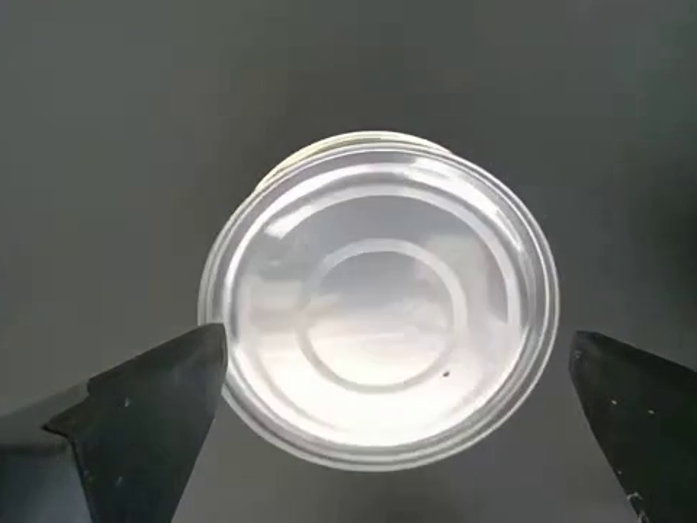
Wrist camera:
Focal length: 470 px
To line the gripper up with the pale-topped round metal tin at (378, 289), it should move 1 centimetre left and 1 centimetre up.
